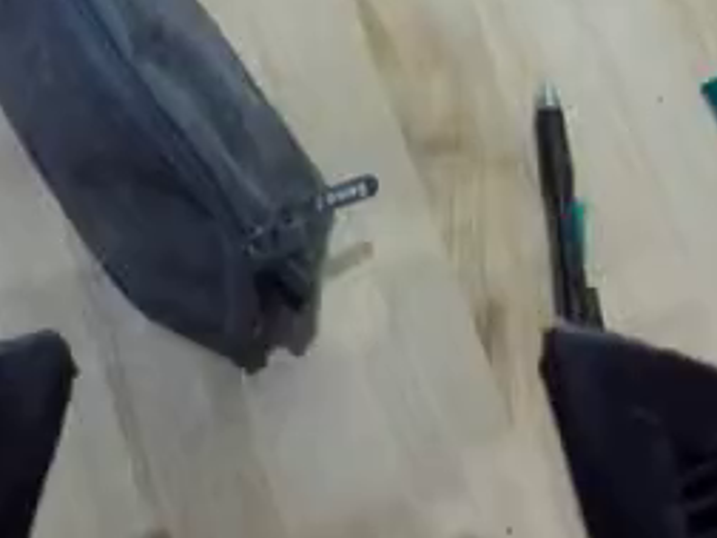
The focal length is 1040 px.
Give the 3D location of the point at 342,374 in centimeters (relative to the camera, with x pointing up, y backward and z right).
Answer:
(-3.9, -38.2, -0.6)

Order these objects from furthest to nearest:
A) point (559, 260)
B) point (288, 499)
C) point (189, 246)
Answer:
point (559, 260)
point (288, 499)
point (189, 246)

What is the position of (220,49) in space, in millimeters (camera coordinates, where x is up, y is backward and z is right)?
(76, -361, -48)

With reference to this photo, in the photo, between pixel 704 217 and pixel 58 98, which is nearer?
pixel 58 98

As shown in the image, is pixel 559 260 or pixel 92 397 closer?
pixel 92 397

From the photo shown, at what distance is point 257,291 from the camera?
336mm

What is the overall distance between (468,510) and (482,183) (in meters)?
0.127

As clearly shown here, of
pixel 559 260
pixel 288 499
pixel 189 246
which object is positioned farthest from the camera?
pixel 559 260

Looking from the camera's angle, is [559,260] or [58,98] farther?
[559,260]

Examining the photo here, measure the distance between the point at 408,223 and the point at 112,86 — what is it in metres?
0.140

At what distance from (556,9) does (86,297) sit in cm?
22.8

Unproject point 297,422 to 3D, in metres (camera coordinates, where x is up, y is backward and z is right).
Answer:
(-0.056, -0.374, -0.022)

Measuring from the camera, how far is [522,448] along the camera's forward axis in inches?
15.13

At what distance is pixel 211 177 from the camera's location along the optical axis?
1.020ft

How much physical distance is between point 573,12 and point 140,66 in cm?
21.3

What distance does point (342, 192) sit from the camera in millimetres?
348

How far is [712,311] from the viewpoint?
1.354 ft

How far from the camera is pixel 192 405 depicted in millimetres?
371

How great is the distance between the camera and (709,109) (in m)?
0.441

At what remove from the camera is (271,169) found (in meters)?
0.339

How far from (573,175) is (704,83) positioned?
0.255 feet

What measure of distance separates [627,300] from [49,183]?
0.731 feet

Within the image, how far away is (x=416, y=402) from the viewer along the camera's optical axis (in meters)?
0.383
